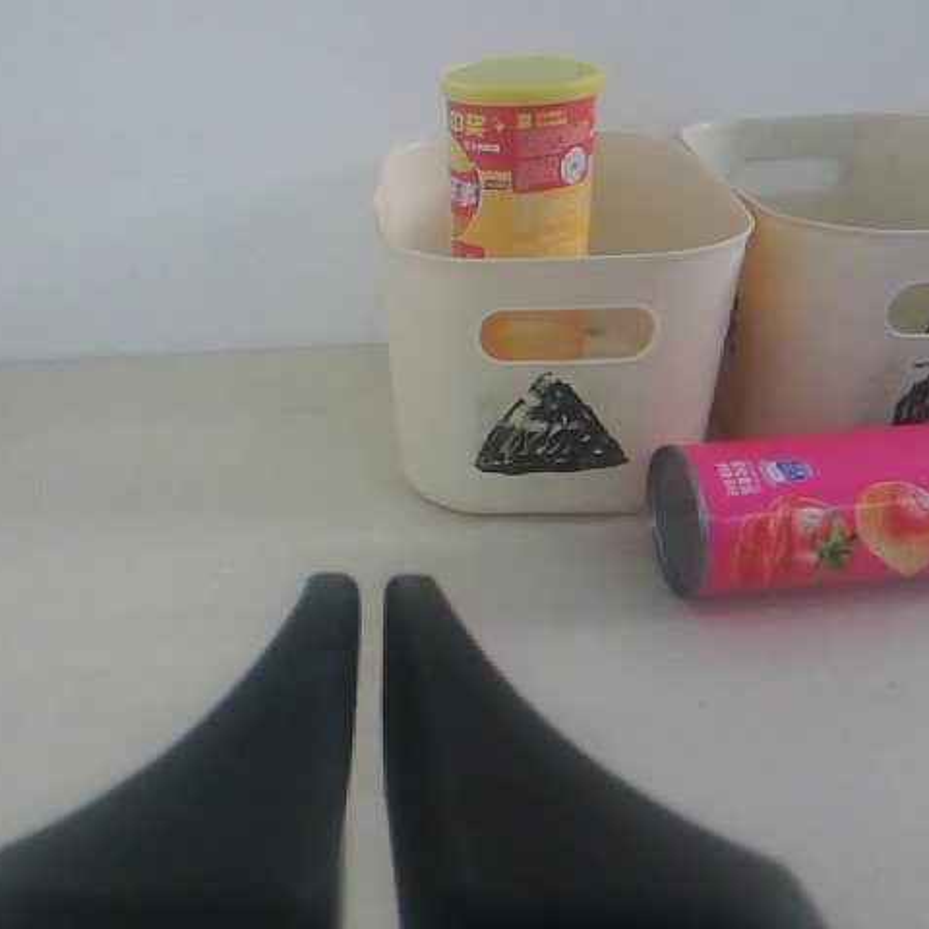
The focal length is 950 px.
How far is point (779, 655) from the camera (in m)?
0.397
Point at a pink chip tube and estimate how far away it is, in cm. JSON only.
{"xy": [835, 511], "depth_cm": 39.2}
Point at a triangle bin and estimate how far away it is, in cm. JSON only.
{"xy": [428, 417], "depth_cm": 46.9}
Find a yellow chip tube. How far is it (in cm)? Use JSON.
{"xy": [521, 155], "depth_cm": 40.3}
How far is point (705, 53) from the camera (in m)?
0.608
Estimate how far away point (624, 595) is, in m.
0.435
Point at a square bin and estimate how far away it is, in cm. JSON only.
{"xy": [806, 312], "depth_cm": 45.5}
